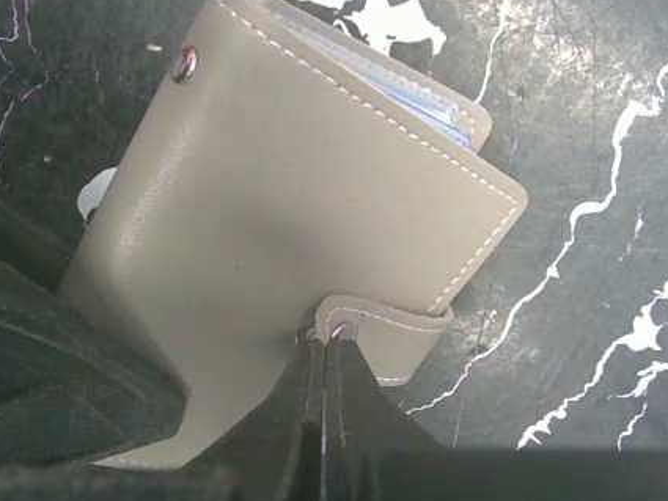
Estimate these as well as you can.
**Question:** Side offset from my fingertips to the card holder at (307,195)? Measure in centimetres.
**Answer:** left by 0.3 cm

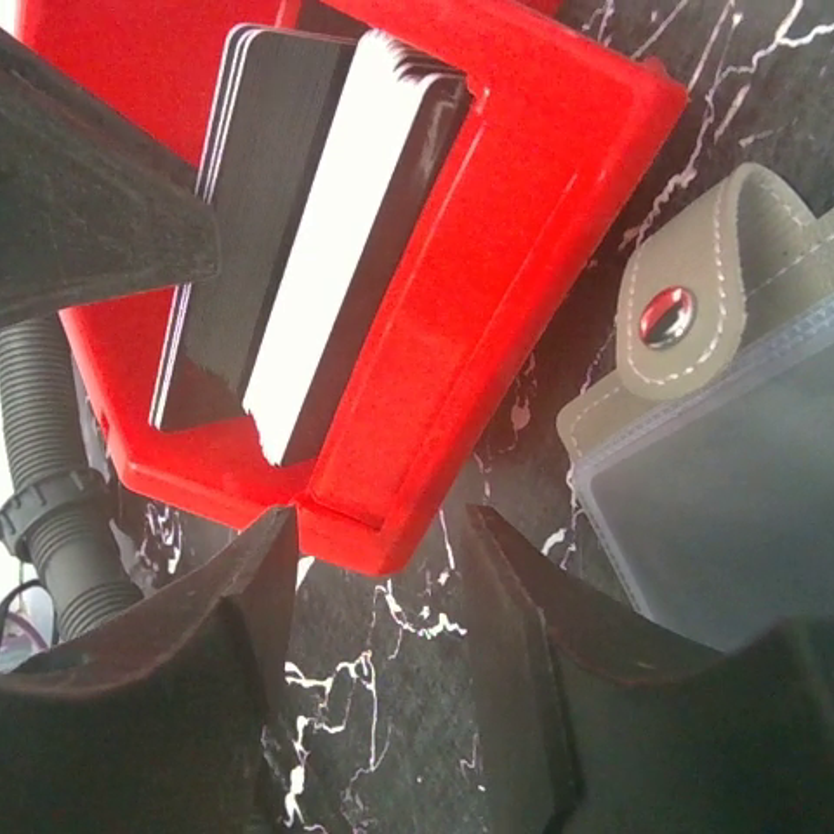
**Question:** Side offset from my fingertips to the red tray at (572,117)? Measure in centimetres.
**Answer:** right by 2.9 cm

